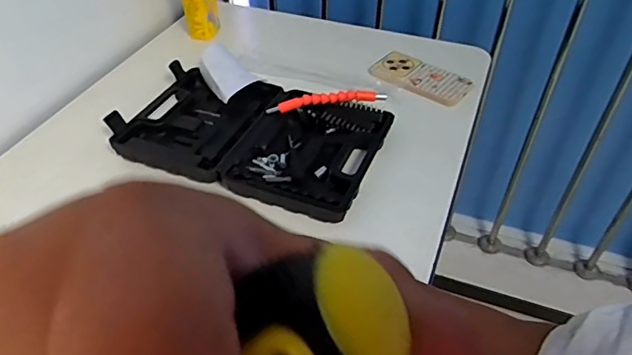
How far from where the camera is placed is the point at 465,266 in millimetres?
1436

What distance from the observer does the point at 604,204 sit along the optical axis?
1.277 metres

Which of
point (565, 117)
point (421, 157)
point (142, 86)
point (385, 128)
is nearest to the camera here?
point (385, 128)

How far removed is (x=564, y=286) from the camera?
1359 millimetres

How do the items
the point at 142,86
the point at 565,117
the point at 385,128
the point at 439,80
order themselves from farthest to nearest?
1. the point at 565,117
2. the point at 142,86
3. the point at 439,80
4. the point at 385,128

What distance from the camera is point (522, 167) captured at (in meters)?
1.385

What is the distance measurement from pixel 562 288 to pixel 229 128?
3.573 ft

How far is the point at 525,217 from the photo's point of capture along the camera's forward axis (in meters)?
1.424

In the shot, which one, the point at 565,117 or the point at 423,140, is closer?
the point at 423,140

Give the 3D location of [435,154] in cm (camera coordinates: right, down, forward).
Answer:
(21.3, -4.0, 88.4)

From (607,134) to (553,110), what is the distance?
0.434 feet

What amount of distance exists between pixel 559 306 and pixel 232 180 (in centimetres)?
113.4

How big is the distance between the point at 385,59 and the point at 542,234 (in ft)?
2.740

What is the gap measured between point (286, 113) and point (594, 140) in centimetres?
81.1

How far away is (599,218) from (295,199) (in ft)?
3.464

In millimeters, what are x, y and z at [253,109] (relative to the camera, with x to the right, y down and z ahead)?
(-95, -104, 752)

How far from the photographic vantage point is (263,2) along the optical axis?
3.861ft

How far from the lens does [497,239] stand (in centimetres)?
143.2

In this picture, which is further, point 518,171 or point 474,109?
point 518,171

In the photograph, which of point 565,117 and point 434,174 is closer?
point 434,174

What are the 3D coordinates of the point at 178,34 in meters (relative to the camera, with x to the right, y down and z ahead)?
(-0.281, -0.293, 1.015)

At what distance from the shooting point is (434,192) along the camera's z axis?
93.5cm

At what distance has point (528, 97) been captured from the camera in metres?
1.310
